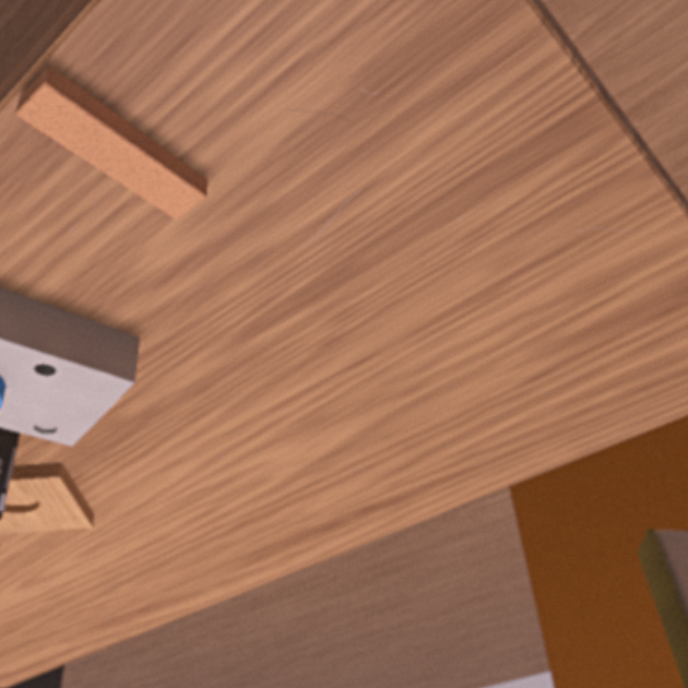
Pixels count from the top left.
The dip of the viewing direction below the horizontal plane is 36°.
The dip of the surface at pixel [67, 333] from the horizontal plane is 90°.
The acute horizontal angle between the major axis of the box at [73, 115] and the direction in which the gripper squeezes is 48°.
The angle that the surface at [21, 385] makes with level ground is 0°.
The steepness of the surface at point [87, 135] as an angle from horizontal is 0°.
